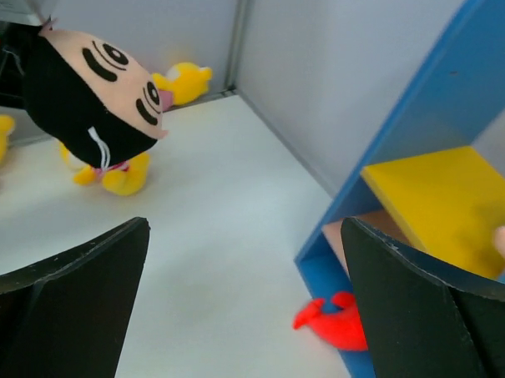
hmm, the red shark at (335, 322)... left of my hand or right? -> Right.
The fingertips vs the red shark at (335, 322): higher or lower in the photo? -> Higher.
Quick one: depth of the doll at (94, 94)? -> Roughly 23.8 centimeters.
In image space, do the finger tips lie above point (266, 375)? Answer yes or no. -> Yes.
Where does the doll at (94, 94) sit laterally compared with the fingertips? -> Left: 11.2 centimeters.
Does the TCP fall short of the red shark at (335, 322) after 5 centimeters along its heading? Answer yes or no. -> Yes.
